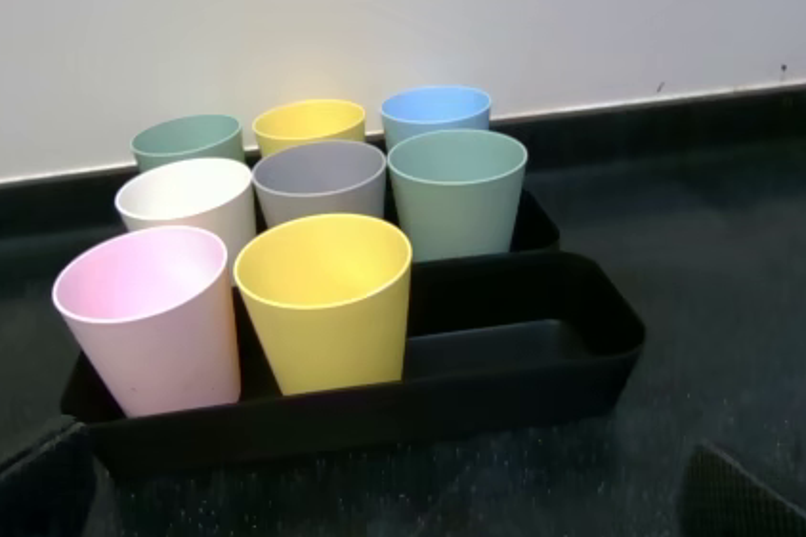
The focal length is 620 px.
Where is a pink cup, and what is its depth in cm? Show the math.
Location: (144, 287)
Opposite edges: (134, 232), (159, 412)
Size in pixels = sqrt((159 - 134)**2 + (412 - 232)**2) = 182 px
Physical size ~ 8.7 cm
Depth = focal length * physical size / size in pixels = 620 * 8.7 / 182 = 29.6 cm
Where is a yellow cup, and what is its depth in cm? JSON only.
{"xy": [321, 268], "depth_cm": 30.0}
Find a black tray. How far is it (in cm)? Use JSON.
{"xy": [526, 325], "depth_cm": 34.4}
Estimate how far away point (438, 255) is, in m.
0.351
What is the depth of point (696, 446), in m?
0.268
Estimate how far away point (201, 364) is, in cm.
26.4
